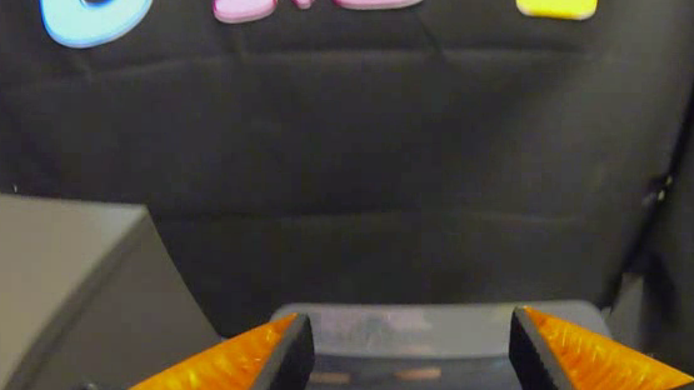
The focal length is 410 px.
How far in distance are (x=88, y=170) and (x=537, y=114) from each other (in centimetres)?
93.3

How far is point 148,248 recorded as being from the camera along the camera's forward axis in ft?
0.979

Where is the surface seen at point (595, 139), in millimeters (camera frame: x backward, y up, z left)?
(-662, 113, -464)

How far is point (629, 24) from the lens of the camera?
53.2 centimetres

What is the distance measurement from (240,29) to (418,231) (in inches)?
21.60

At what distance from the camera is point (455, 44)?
604mm

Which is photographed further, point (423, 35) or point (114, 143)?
point (114, 143)

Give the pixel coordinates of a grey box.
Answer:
(1, 305)

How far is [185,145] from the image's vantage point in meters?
0.743

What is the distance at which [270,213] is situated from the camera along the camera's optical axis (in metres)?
0.817

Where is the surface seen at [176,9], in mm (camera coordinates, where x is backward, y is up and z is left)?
(-594, 350, 306)

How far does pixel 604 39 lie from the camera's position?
55.8 cm

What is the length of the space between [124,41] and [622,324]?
135.4cm

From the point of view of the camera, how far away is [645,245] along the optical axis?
0.771m

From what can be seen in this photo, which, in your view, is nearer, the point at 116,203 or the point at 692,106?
the point at 692,106

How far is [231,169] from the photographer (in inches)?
30.22

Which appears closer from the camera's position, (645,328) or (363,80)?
(363,80)

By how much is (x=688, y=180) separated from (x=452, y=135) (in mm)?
521
